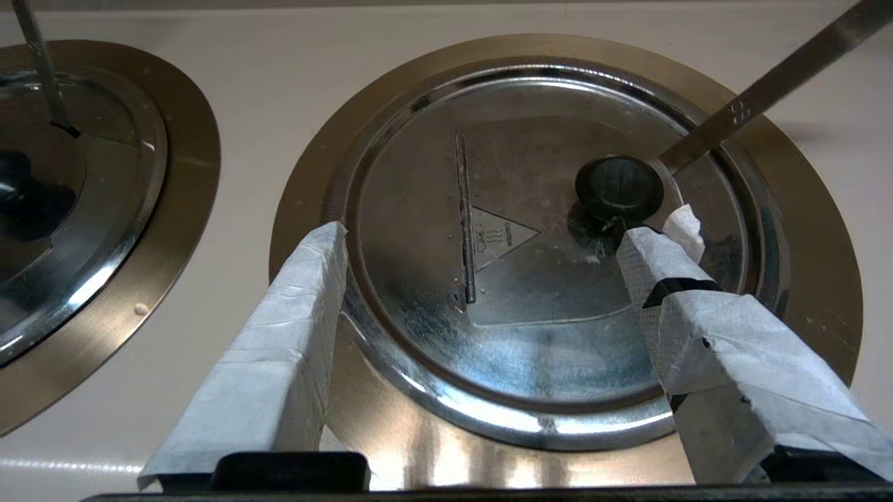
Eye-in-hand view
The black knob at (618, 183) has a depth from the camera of 9 in.
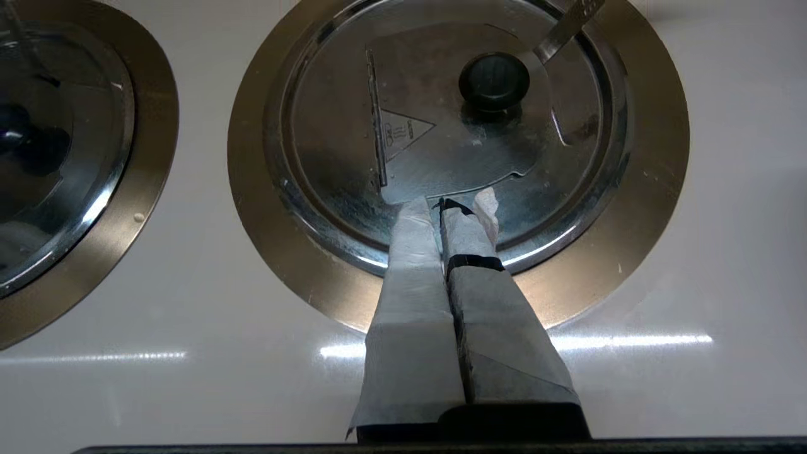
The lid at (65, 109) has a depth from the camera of 12 in.
